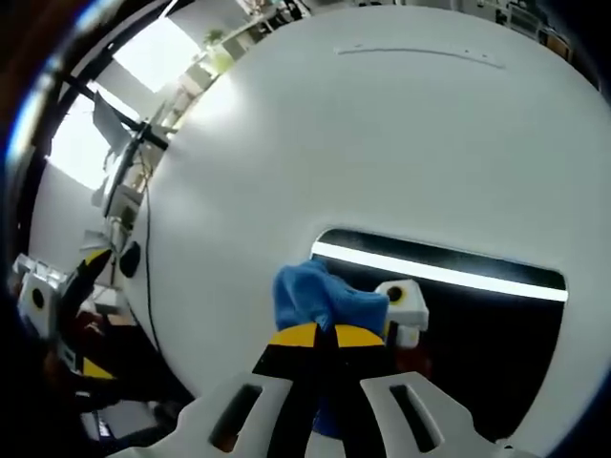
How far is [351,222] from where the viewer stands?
15.5cm

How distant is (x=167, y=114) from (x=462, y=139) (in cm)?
501.2

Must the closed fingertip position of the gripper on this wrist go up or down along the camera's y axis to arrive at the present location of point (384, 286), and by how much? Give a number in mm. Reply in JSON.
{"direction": "up", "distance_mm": 21}

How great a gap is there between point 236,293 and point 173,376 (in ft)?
0.67

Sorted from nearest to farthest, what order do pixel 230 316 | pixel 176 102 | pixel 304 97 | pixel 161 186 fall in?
1. pixel 230 316
2. pixel 304 97
3. pixel 161 186
4. pixel 176 102

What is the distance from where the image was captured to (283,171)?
0.20 metres

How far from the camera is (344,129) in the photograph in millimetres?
187

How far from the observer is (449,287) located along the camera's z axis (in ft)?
0.36

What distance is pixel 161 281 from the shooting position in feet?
0.79

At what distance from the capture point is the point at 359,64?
22.1 centimetres

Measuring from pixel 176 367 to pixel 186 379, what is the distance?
0.03 meters

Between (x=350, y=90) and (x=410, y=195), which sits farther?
(x=350, y=90)

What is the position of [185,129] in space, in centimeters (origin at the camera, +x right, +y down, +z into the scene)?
(-34.8, -27.9, 40.1)

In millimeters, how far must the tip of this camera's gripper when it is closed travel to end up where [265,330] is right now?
66

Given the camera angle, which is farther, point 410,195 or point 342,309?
point 410,195

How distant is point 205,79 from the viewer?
2.93m

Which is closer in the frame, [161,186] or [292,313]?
[292,313]

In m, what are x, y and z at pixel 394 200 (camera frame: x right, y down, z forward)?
(0.061, -0.026, 0.147)

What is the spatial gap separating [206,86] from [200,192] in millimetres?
4770

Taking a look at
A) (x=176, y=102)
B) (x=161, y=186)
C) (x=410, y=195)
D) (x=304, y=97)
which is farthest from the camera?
(x=176, y=102)

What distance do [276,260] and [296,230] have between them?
31 millimetres

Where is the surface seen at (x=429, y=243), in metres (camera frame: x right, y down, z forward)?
(0.080, 0.007, 0.127)

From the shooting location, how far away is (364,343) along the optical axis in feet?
0.27

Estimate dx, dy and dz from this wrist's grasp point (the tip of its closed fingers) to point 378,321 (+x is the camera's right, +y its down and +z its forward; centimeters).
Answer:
(2.5, -0.4, -2.2)

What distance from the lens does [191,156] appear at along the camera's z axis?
31.2 centimetres

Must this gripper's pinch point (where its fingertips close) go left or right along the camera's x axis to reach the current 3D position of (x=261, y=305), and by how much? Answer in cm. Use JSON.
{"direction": "left", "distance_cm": 5.9}

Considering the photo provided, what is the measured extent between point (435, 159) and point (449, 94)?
11.0cm
